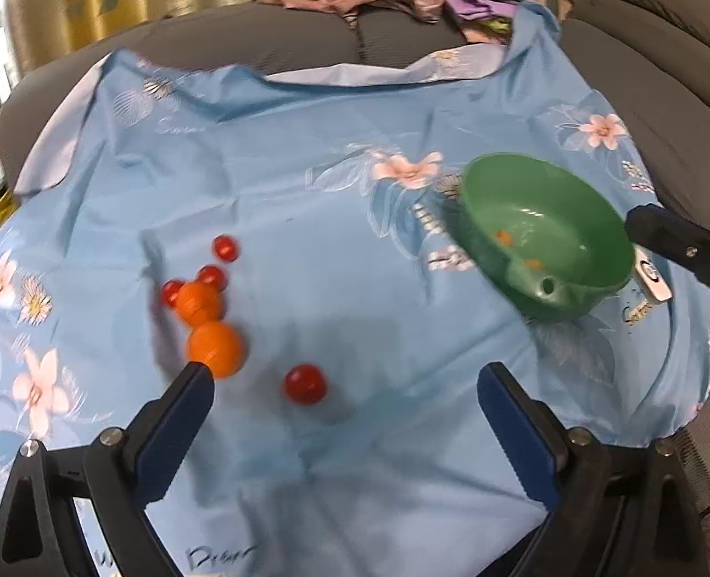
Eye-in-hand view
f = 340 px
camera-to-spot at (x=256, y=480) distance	17.5 centimetres
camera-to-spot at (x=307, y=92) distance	54.6 centimetres
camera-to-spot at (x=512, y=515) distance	18.3 centimetres
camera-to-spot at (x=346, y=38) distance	53.5 centimetres
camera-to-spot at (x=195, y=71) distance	42.2 centimetres
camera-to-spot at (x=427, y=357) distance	26.7 centimetres
